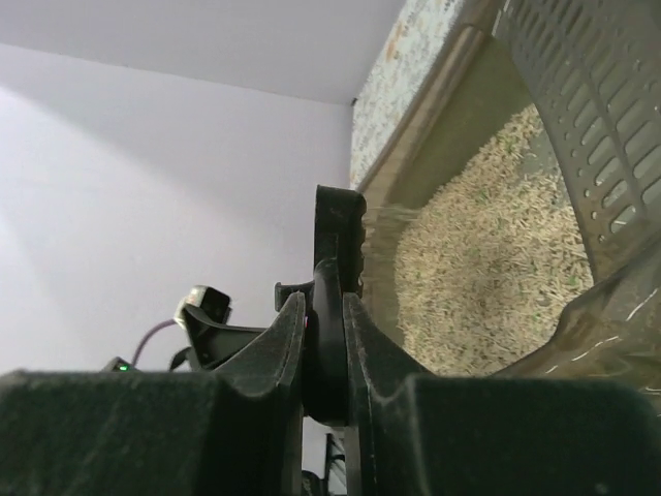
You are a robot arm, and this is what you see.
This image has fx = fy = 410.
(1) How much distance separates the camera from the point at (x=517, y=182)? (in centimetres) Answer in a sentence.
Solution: It's about 30.9 cm away.
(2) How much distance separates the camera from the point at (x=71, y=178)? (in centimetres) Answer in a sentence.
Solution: It's about 80.1 cm away.
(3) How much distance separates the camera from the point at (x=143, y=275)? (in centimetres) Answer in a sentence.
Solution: It's about 78.7 cm away.
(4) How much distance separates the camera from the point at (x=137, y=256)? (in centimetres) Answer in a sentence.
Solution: It's about 79.4 cm away.
